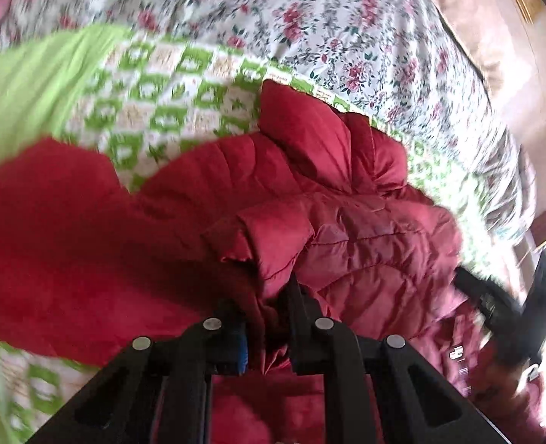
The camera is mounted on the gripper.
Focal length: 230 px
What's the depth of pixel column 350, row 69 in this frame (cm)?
That's 31.0 centimeters.

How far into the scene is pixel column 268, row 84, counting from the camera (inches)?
I'd say 10.2 inches.

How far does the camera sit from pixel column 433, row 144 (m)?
0.476 meters or so.

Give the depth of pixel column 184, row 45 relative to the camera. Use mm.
228 millimeters from the camera.

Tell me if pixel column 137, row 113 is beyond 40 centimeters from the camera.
no

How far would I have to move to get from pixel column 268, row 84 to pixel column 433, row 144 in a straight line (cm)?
They're about 47.2 centimeters apart.

